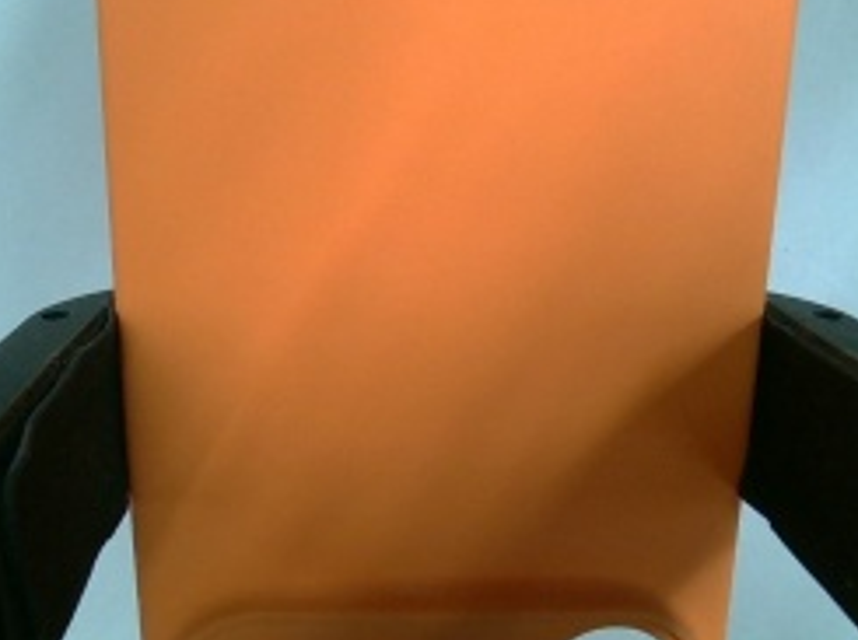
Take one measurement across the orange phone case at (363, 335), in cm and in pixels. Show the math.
True size ≈ 6.8 cm
Edge pixels: (124, 335), (754, 335)
Size in the image = 754 − 124 = 630 px
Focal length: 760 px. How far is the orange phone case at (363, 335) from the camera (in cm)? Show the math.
Distance = focal length × true size ÷ size in the image = 760 × 6.8 ÷ 630 = 8.2 cm
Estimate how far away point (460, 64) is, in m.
0.07
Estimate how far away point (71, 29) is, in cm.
14.8
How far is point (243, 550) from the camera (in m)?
0.09
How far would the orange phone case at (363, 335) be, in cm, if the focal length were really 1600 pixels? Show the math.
Distance = focal length × true size ÷ size in the image = 1600 × 6.8 ÷ 630 = 17.3 cm
